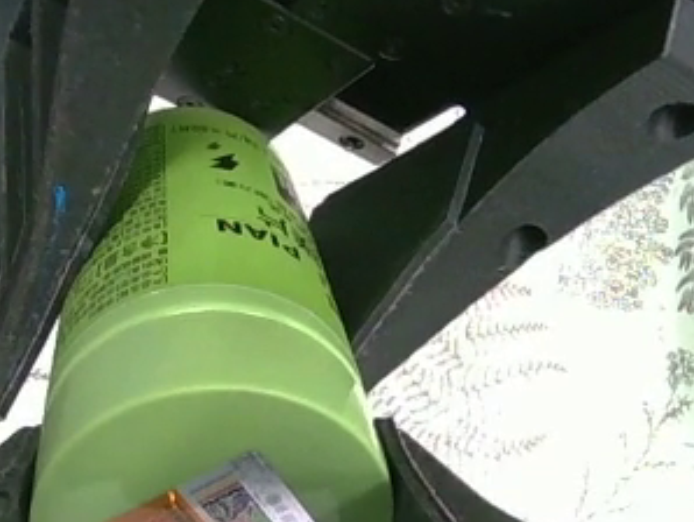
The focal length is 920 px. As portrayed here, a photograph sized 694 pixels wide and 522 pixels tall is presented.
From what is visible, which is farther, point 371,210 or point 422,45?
point 371,210

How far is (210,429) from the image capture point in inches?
4.38

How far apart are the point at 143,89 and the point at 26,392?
0.230 m

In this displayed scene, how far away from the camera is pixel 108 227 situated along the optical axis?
157 mm

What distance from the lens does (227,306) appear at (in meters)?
0.126

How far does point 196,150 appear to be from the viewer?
0.174 m

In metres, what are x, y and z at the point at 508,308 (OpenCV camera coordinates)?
(0.072, 0.022, 0.427)

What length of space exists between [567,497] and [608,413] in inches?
1.81

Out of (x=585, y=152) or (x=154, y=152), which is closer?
(x=585, y=152)

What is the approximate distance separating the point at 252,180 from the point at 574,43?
58mm

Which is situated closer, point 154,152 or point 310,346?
point 310,346

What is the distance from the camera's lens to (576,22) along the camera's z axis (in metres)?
0.151

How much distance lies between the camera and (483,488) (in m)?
0.393

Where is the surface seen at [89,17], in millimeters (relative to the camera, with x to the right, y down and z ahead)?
(-37, -35, 130)

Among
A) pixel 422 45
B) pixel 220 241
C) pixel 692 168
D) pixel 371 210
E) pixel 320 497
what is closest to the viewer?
pixel 320 497

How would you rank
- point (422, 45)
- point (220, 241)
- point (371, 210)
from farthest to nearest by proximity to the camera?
point (371, 210) > point (422, 45) > point (220, 241)

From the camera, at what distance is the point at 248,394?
11.1cm

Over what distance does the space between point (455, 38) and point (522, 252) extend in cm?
3.8

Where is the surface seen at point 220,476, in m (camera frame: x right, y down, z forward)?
(-0.016, 0.027, 0.114)

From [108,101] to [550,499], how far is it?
31.9 centimetres

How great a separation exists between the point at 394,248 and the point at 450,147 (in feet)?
0.067

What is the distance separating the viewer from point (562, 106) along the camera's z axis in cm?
14.9

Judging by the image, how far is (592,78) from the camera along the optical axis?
0.479ft
